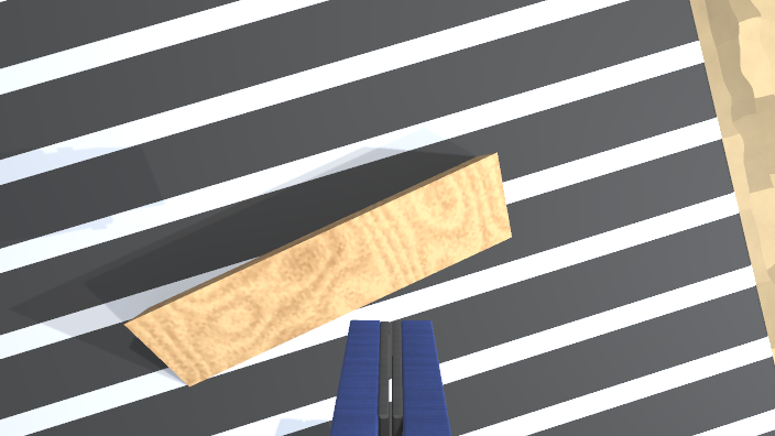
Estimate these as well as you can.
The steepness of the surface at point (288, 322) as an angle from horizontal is 40 degrees.
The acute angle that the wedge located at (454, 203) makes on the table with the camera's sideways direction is 24 degrees.
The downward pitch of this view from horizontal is 84 degrees.
